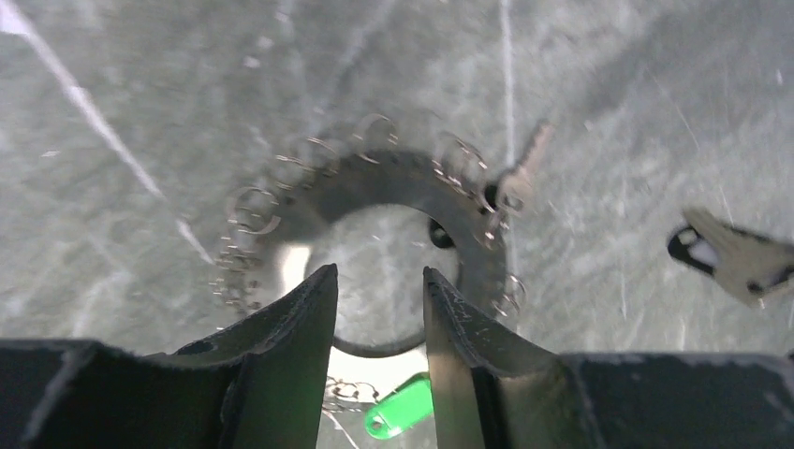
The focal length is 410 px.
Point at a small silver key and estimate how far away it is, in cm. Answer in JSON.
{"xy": [514, 192], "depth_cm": 22.4}
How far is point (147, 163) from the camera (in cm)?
18.1
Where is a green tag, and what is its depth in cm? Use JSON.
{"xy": [404, 409], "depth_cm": 22.6}
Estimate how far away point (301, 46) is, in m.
0.18
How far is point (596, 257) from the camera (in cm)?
24.9
